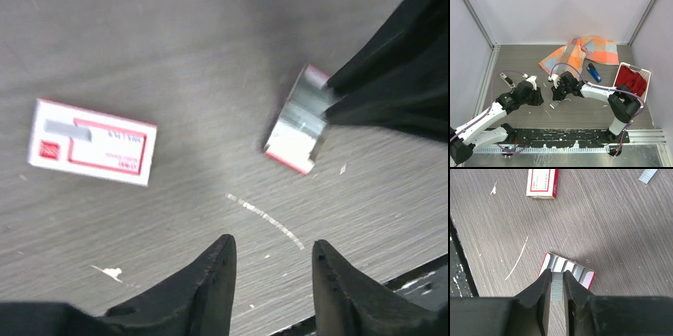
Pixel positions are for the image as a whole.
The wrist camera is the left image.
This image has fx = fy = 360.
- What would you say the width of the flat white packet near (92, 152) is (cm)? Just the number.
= 4.0
